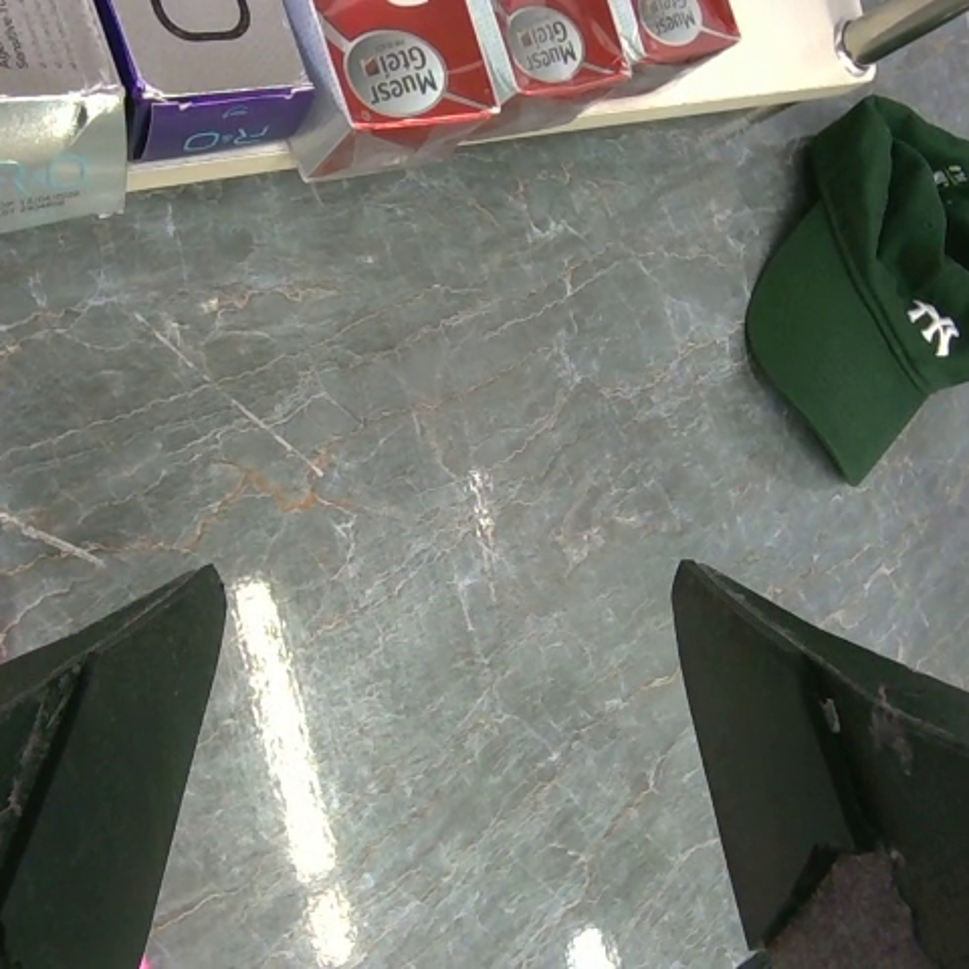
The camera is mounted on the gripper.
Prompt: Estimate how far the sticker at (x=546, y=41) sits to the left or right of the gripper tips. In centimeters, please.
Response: 3.3 centimeters to the right

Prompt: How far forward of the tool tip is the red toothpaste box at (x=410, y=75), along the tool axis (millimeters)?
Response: 166 millimeters

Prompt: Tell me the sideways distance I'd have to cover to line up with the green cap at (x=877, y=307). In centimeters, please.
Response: 24.4 centimeters to the right

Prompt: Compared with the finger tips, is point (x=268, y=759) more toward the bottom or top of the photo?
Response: bottom

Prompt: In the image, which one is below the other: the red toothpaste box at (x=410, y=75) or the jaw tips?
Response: the jaw tips

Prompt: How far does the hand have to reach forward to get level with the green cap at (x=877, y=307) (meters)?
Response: 0.285 meters

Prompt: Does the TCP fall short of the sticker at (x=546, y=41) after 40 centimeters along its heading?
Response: no

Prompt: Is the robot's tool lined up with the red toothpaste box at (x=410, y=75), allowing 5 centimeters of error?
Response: yes

